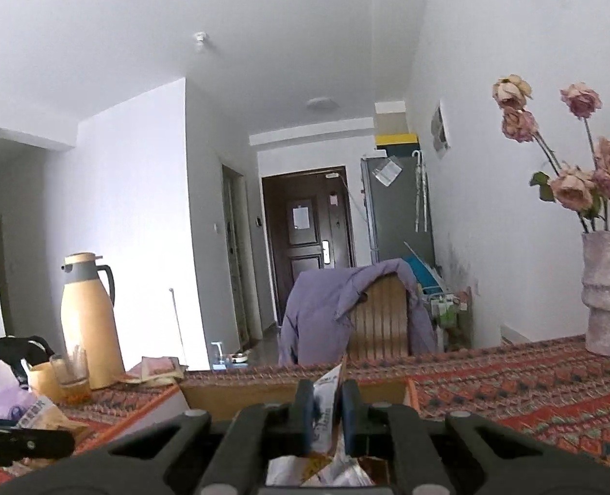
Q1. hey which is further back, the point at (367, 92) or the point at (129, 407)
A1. When the point at (367, 92) and the point at (129, 407) are compared by camera distance, the farther is the point at (367, 92).

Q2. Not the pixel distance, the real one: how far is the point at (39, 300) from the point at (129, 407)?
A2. Measured point to point, the point at (39, 300) and the point at (129, 407) are 3.69 metres apart.

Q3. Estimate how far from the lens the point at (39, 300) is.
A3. The camera is separated from the point at (39, 300) by 3.17 metres.

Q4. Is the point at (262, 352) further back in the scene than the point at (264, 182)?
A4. No.

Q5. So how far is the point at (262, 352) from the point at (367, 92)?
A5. Straight-line distance, the point at (262, 352) to the point at (367, 92): 3.06 metres.

